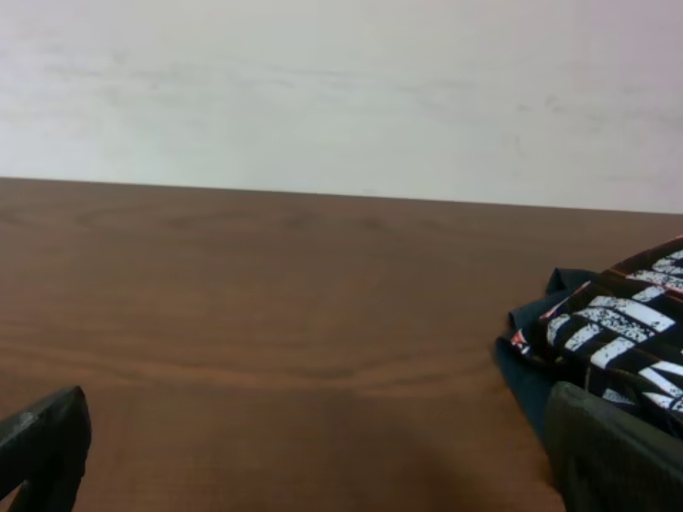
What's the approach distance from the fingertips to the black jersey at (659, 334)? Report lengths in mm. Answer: 135 mm.
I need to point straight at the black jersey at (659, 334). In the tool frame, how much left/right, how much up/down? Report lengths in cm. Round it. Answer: Right by 19 cm, then down by 7 cm.
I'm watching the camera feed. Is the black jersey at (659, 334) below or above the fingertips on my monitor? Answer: Above.
